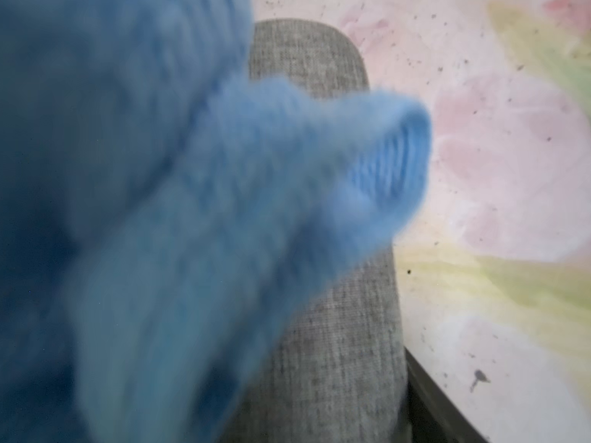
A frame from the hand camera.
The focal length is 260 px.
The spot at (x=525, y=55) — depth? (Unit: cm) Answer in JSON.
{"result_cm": 10.4}

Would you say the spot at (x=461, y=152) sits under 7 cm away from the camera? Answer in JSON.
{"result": false}

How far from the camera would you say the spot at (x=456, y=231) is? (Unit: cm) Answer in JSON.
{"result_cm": 10.1}

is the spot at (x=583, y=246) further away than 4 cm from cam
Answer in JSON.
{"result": true}

